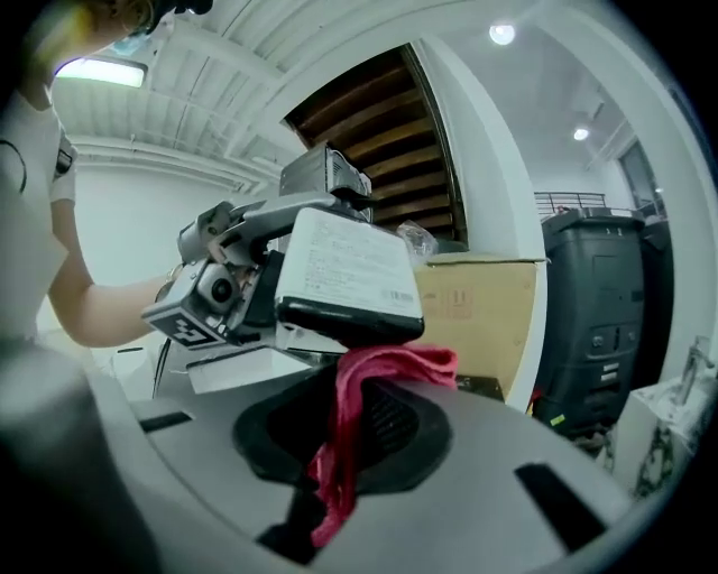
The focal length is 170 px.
- whats closer to the camera the dispenser at column 342, row 275 or the surface at column 229, row 322
- the dispenser at column 342, row 275
- How far does the camera sit from the pink cloth at column 344, row 432?
- 9.1 centimeters
- Determine whether the surface at column 482, row 168 or the surface at column 224, row 225 is closer to the camera.
- the surface at column 224, row 225
- Which is at a greater distance from the camera, the surface at column 358, row 203 or the surface at column 465, row 183?
- the surface at column 465, row 183
- distance camera the surface at column 266, row 302
- 14.0 centimeters
- Straight-line distance, the pink cloth at column 344, row 432 to the dispenser at column 342, row 275?
- 10.2 centimeters
- Where along the depth axis is the surface at column 491, row 311, counting from the camera?
- 28.6 centimeters
- Find the real distance, not the image one, between the surface at column 482, row 168 and the surface at column 224, row 225.
- 102.8 centimeters
